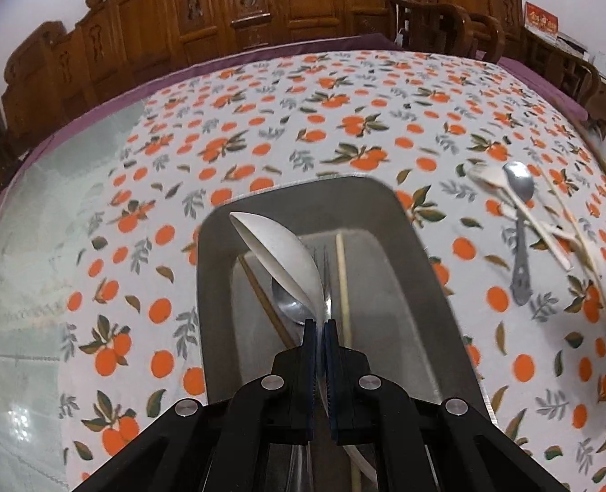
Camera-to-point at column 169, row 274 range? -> 0.209 m
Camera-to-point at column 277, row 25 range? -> 0.861 m
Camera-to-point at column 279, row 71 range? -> 0.428 m
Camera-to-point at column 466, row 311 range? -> 0.166 m
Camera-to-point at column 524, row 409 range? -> 0.118 m
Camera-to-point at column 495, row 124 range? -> 0.300 m
